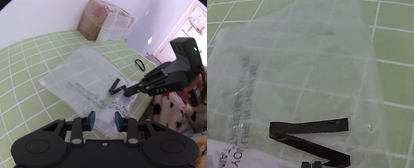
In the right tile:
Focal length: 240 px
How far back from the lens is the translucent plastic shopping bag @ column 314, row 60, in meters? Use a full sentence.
Along the camera's viewing axis, the translucent plastic shopping bag @ column 314, row 60 is 0.215m out.

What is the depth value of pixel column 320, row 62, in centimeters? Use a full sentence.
Pixel column 320, row 62 has a depth from the camera of 21.2cm.

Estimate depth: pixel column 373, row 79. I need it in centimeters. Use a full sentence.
Measured from the camera, pixel column 373, row 79 is 19.4cm away.

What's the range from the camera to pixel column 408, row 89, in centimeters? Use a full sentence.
The depth of pixel column 408, row 89 is 18.4cm.

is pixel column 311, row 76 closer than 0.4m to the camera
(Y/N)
Y

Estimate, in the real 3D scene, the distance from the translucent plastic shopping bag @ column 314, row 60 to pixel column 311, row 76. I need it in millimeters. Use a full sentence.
The straight-line distance between the translucent plastic shopping bag @ column 314, row 60 and pixel column 311, row 76 is 17mm.

